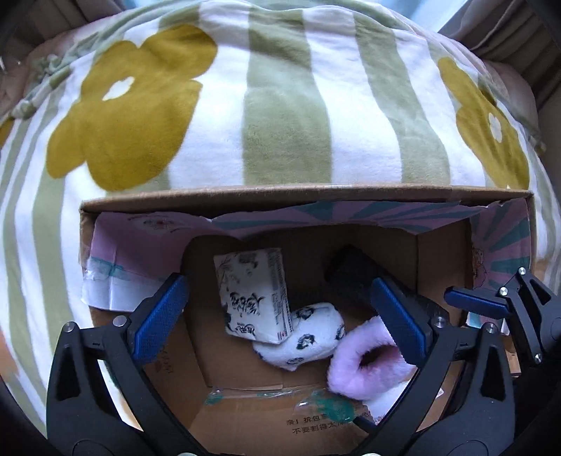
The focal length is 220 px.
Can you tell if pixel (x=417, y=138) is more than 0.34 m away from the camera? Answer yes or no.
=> No.
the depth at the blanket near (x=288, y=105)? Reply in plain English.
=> Maybe 0.176 m.
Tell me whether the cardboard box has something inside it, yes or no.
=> Yes, it does.
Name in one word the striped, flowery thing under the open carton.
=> Blanket
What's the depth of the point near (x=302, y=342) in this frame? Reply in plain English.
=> The point near (x=302, y=342) sits about 0.123 m away.
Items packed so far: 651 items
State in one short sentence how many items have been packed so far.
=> So far, 651 items have been packed.
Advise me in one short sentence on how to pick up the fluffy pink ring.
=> Pinch its soft side gently and lift it straight up.
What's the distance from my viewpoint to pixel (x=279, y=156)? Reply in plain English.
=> 0.166 m or so.
